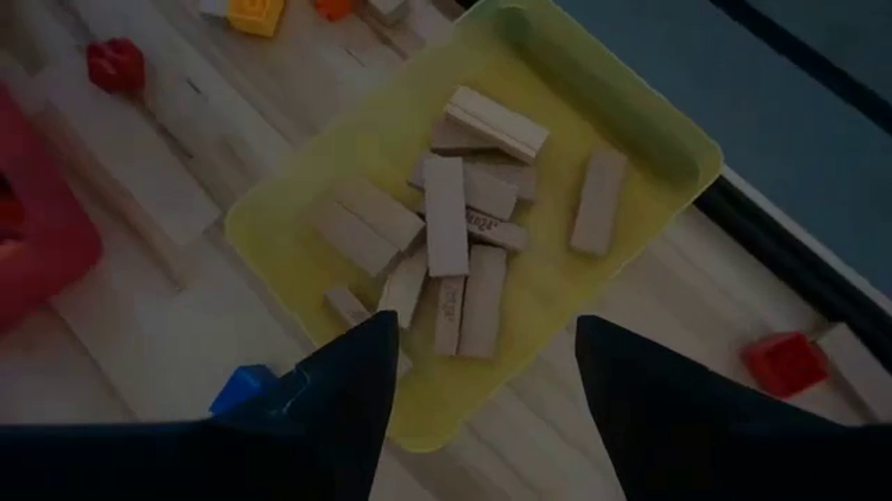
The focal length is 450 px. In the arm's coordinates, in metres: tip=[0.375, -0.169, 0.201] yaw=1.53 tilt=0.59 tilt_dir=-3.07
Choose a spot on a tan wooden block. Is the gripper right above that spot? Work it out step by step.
Tan wooden block: pixel (443, 174)
Going straight down, the gripper lands at: (488, 345)
Gap right in the image ≈ -0.027 m
Gap up in the image ≈ 0.109 m
Image right, in the arm's axes = (cos(yaw), sin(yaw)) = (cos(1.53), sin(1.53)) = (0.041, 0.999)
Image up, in the arm's axes = (-sin(yaw), cos(yaw)) = (-0.999, 0.041)
Move = gap right × image right + gap up × image up = -0.027 × (0.041, 0.999) + 0.109 × (-0.999, 0.041) = (-0.110, -0.023) m
Target = tip + move = (0.375, -0.169) + (-0.110, -0.023) = (0.265, -0.192) m
Distance to move = √((-0.110)² + (-0.023)²) = 0.112 m
Lined up (within 0.02 m)? 0.112 ≥ 0.02, so no
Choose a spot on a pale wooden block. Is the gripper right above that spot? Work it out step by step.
Pale wooden block: pixel (385, 215)
Going straight down, the gripper lands at: (488, 345)
Gap right in the image ≈ -0.068 m
Gap up in the image ≈ 0.086 m
Image right, in the arm's axes = (cos(yaw), sin(yaw)) = (cos(1.53), sin(1.53)) = (0.041, 0.999)
Image up, in the arm's axes = (-sin(yaw), cos(yaw)) = (-0.999, 0.041)
Move = gap right × image right + gap up × image up = -0.068 × (0.041, 0.999) + 0.086 × (-0.999, 0.041) = (-0.089, -0.064) m
Target = tip + move = (0.375, -0.169) + (-0.089, -0.064) = (0.286, -0.233) m
Distance to move = √((-0.089)² + (-0.064)²) = 0.110 m
Lined up (within 0.02 m)? 0.110 ≥ 0.02, so no
